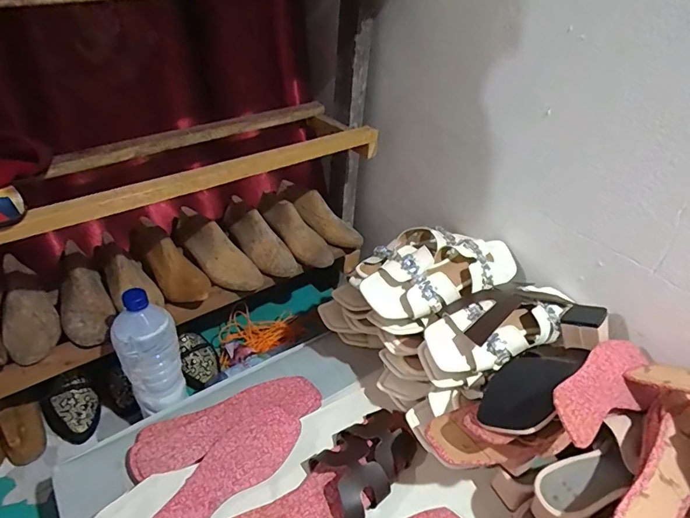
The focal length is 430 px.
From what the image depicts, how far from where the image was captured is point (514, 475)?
1.768ft

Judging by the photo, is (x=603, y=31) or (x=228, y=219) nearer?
(x=603, y=31)

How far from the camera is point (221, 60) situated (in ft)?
3.54

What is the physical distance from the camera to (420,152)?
2.985 ft

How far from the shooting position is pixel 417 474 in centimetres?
60.3

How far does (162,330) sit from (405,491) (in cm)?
40.6

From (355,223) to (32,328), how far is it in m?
0.65

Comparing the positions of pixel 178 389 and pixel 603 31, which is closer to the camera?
pixel 603 31

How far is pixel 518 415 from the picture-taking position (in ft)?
1.57

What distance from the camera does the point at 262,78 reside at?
1.22m

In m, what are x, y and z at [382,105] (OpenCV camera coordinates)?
(0.074, -0.307, 0.869)

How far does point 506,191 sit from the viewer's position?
69.7cm

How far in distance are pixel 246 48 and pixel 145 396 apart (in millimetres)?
855

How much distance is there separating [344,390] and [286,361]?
0.12 metres

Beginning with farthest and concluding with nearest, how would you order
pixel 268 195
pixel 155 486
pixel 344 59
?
pixel 268 195, pixel 344 59, pixel 155 486

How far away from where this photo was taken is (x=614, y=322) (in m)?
0.61

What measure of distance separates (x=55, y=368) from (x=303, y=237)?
468 millimetres

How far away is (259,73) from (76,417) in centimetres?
93.1

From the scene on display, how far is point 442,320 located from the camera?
0.59m

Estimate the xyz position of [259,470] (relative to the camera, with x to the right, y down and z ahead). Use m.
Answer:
(-0.113, 0.277, 0.569)

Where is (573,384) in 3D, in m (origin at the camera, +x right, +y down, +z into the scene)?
(0.240, 0.131, 0.456)

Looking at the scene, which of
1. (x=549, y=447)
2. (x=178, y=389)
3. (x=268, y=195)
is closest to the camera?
(x=549, y=447)

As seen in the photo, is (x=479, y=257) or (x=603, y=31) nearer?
(x=603, y=31)
